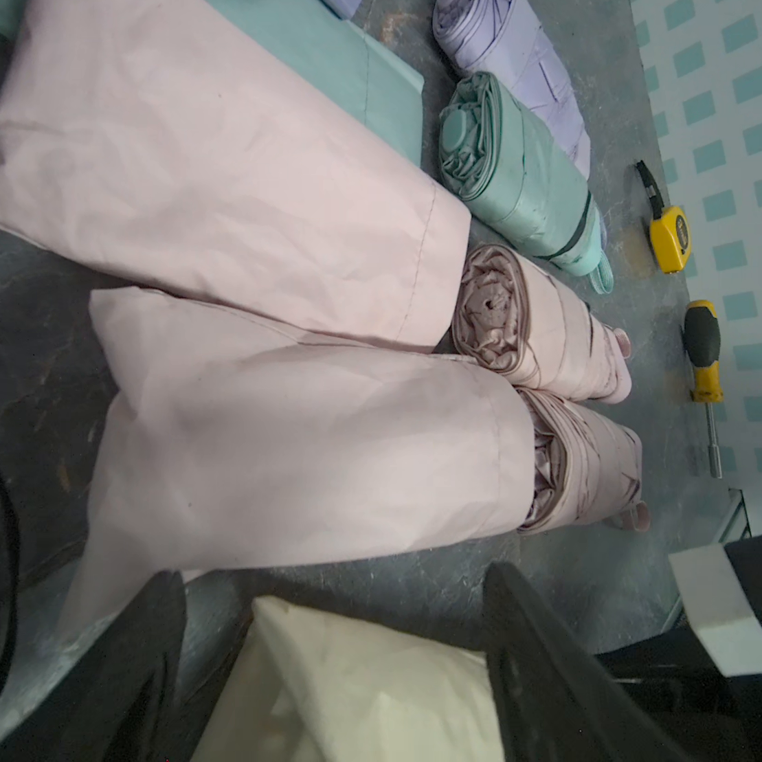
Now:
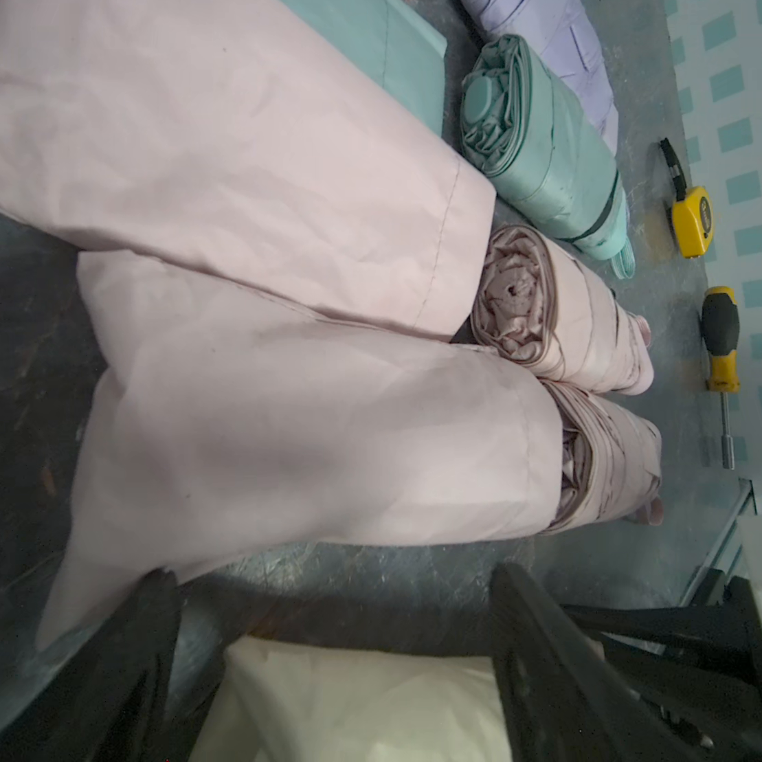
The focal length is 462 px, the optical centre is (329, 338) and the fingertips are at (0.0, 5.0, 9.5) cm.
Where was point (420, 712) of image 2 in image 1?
[419, 674]
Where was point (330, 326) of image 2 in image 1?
[314, 347]
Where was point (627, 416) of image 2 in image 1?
[604, 422]
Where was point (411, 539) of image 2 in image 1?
[394, 540]
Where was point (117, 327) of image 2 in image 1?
[127, 357]
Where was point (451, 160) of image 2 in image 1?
[427, 187]
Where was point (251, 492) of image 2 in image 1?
[244, 500]
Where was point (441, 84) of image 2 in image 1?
[419, 118]
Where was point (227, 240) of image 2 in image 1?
[223, 263]
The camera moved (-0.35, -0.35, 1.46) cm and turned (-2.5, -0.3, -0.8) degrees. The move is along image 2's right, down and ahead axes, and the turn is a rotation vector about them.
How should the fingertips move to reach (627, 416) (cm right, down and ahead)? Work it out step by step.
In image 1: (604, 422)
Lens distortion: small
With the camera's turn undone = (604, 422) rotated by (2.5, 0.3, 0.8) degrees = (604, 405)
Disparity in x = 604 − 627 = -23 px
Pixels from centre = 604 − 329 = 275 px
Depth = (focal length × move right − pixels from centre × move ahead) ÷ disparity = (462 × (-0.35) − 275 × 1.46) ÷ (-23) = (-161.7 − 401.5) ÷ (-23) = -563.2 ÷ (-23) = 24.5 cm
Right of the camera ≈ 15.8 cm
Down from the camera ≈ 3.9 cm
From the fingertips = (right, down, depth) − fingertips = (15.8, 3.9, 24.5) − (0.0, 5.0, 9.5) = (15.8, -1.1, 15.0) cm
If I closed now, would that point be between the fingertips? no
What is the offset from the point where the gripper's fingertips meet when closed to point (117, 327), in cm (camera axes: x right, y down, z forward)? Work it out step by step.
In image 1: (127, 357)
Lens distortion: small
With the camera's turn undone = (127, 357) rotated by (2.5, 0.3, 0.8) degrees = (130, 334)
Disparity in x = 130 − 117 = 13 px
Pixels from centre = 130 − 329 = -199 px
Depth = (focal length × move right − pixels from centre × move ahead) ÷ disparity = (462 × (-0.35) − (-199) × 1.46) ÷ 13 = (-161.7 − (-290.54)) ÷ 13 = 128.84 ÷ 13 = 9.9 cm
Right of the camera = (x − centre x) × depth ÷ focal length = (117 − 329) × 9.9 ÷ 462 = -4.5 cm
Down from the camera = (y − centre y) × depth ÷ focal length = (327 − 338) × 9.9 ÷ 462 = -0.2 cm
From the fingertips = (right, down, depth) − fingertips = (-4.5, -0.2, 9.9) − (0.0, 5.0, 9.5) = (-4.5, -5.2, 0.4) cm
If I closed now, would that point be between the fingertips? no
